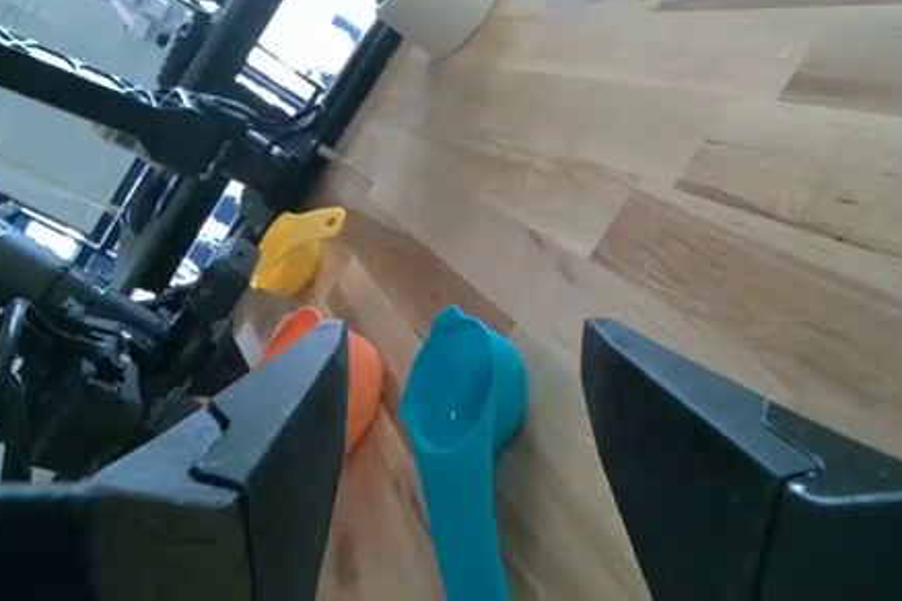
**Is the pointing axis of your fingers within 5 centimeters of the teal cup located at (458, 400)? Format: JSON**
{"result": false}

**How far forward must the end effector still travel before its fingertips draw level with the teal cup located at (458, 400) in cm? Format: JSON**
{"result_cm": 15.7}

